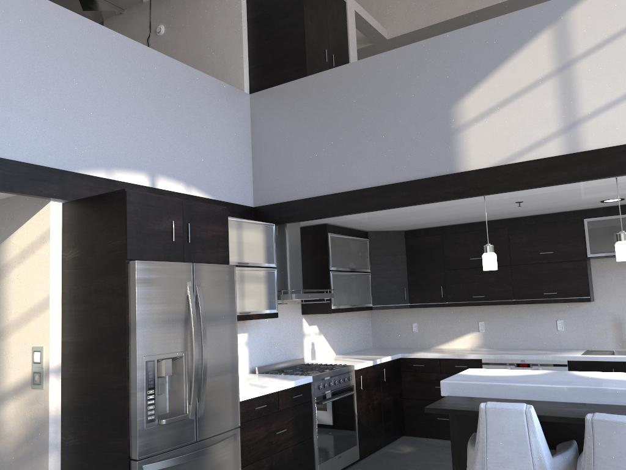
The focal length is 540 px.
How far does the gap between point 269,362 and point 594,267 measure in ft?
11.3

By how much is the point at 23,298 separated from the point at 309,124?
266 cm

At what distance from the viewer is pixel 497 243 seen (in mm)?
5797

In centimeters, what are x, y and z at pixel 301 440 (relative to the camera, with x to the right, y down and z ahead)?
(-9, 155, 425)

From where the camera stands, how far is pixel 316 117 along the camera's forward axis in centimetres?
476

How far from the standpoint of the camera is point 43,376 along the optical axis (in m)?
3.30

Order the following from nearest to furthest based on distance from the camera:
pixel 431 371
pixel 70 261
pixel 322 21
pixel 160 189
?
pixel 70 261 < pixel 160 189 < pixel 322 21 < pixel 431 371

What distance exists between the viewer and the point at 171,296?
10.6 ft

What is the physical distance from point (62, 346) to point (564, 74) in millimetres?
3728

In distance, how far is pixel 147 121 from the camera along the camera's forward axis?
4095mm

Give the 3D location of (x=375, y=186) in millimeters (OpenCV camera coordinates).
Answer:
(501, -455, 4378)

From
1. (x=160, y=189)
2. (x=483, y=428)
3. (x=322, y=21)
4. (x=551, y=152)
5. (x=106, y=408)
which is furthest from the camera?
(x=322, y=21)

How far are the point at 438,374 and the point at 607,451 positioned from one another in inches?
134

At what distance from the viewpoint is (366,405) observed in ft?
17.1

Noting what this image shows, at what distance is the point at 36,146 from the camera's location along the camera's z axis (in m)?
3.33

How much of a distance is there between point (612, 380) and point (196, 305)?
8.21 feet

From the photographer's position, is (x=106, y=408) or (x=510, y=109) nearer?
(x=106, y=408)

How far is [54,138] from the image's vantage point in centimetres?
344

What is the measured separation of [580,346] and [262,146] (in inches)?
151

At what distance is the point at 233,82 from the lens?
17.4 feet

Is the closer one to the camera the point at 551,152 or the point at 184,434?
the point at 184,434

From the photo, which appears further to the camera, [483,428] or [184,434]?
[184,434]

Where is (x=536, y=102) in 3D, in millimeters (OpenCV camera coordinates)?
(1556, -980, 3775)
